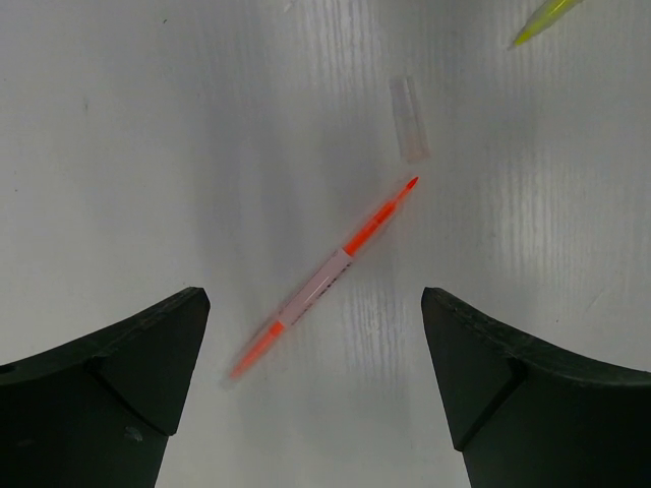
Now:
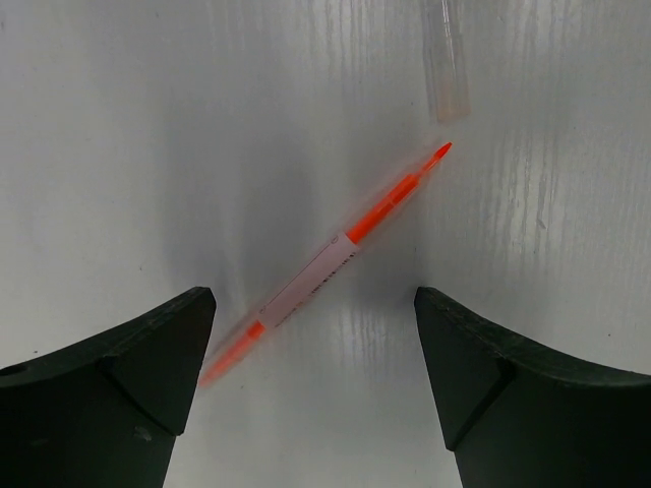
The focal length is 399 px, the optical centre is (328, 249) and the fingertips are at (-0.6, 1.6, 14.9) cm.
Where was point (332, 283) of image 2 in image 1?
[335, 287]
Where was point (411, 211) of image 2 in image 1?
[392, 229]
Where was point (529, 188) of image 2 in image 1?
[481, 208]
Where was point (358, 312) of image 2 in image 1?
[357, 310]
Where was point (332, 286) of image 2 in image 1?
[334, 290]
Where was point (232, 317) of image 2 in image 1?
[257, 318]
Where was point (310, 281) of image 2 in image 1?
[318, 286]
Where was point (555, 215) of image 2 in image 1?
[503, 227]
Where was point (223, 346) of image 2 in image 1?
[250, 343]
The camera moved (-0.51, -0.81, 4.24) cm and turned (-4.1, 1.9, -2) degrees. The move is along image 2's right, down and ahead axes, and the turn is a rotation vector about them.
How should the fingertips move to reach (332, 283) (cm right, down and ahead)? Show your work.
Same point in image 1: (335, 287)
Lens distortion: small
With the camera's turn undone = (335, 287) rotated by (4.1, -1.9, 2) degrees = (321, 258)
Shift in y = 258 − 283 = -25 px
Pixels from centre = 258 − 249 = 9 px
Depth = (focal length × move down − pixels from centre × move ahead) / shift = (399 × (-0.81) − 9 × 4.24) / (-25) = (-323.19 − 38.16) / (-25) = -361.35 / (-25) = 14.5 cm
Right of the camera = (x − centre x) × depth / focal length = (332 − 328) × 14.5 / 399 = 0.1 cm
Down from the camera = (y − centre y) × depth / focal length = (283 − 249) × 14.5 / 399 = 1.2 cm
From the fingertips = (right, down, depth) − fingertips = (0.1, 1.2, 14.5) − (-0.6, 1.6, 14.9) = (0.7, -0.4, -0.4) cm
Would the fingertips close on that exact spot? yes
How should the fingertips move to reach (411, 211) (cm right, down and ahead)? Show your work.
Same point in image 1: (392, 229)
Lens distortion: small
With the camera's turn undone = (392, 229) rotated by (4.1, -1.9, 2) degrees = (380, 202)
Shift in x = 380 − 411 = -31 px
Pixels from centre = 380 − 328 = 52 px
Depth = (focal length × move right − pixels from centre × move ahead) / shift = (399 × (-0.51) − 52 × 4.24) / (-31) = (-203.49 − 220.48) / (-31) = -423.97 / (-31) = 13.7 cm
Right of the camera = (x − centre x) × depth / focal length = (411 − 328) × 13.7 / 399 = 2.8 cm
Down from the camera = (y − centre y) × depth / focal length = (211 − 249) × 13.7 / 399 = -1.3 cm
From the fingertips = (right, down, depth) − fingertips = (2.8, -1.3, 13.7) − (-0.6, 1.6, 14.9) = (3.4, -2.9, -1.2) cm
Would the fingertips close on that exact spot? no
